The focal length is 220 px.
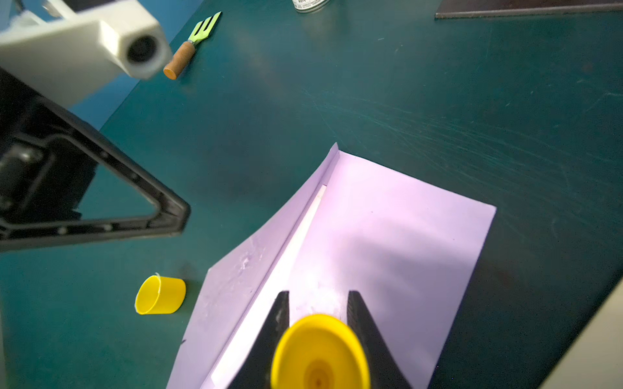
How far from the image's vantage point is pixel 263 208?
0.199 metres

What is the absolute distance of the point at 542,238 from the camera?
117mm

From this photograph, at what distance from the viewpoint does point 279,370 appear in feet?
0.206

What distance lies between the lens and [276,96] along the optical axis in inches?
10.41

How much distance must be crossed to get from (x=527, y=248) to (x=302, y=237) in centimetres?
13.5

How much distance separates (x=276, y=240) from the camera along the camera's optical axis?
179 mm

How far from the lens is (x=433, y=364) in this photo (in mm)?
112

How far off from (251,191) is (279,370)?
164mm

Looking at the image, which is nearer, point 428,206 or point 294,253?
point 428,206

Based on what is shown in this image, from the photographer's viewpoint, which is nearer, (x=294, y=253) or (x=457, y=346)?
(x=457, y=346)

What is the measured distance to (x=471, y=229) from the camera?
0.131 metres

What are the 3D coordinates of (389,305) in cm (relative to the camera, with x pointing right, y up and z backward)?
(4.7, -6.9, -13.0)

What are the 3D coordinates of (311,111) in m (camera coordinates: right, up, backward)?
(-0.001, 0.070, -0.230)

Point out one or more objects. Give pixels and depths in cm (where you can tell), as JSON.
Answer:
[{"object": "lilac envelope", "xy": [387, 235], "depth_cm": 14.8}, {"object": "yellow glue stick", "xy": [320, 351]}]

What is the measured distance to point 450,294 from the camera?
122mm

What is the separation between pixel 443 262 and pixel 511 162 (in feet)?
0.246

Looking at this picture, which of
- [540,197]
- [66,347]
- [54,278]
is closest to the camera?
[540,197]

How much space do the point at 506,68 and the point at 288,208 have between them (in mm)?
199
